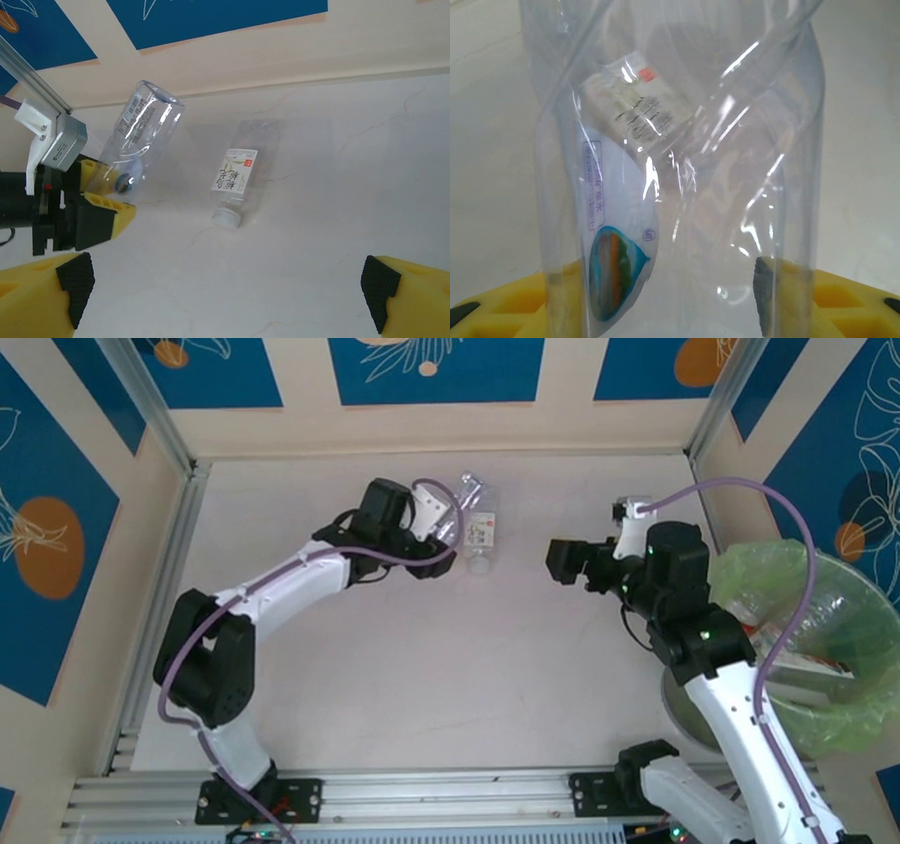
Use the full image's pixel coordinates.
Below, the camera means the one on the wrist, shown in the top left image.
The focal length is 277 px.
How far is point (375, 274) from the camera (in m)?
0.087
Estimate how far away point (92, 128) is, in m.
0.746
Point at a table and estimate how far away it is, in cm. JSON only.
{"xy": [337, 176], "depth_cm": 42.2}
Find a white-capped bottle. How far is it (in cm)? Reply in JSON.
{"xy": [238, 176], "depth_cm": 42.3}
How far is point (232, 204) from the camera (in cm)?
41.8
